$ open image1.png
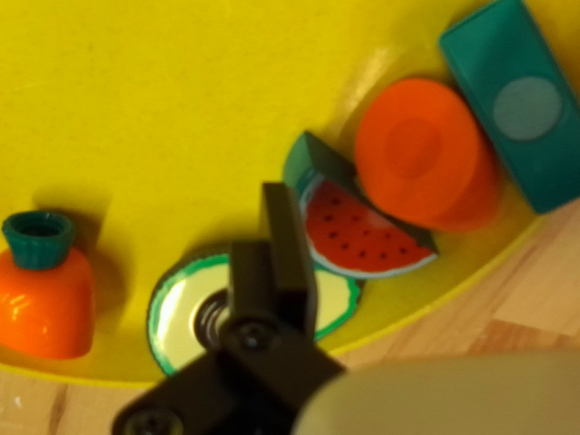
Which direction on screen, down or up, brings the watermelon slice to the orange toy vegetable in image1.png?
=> up
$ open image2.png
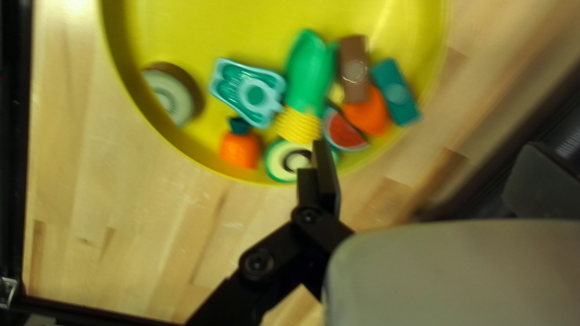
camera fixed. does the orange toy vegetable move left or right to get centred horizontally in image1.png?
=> left
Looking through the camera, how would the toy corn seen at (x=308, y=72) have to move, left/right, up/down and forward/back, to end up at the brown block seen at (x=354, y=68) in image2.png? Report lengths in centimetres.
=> right 3.5 cm, up 0.3 cm and forward 0.3 cm
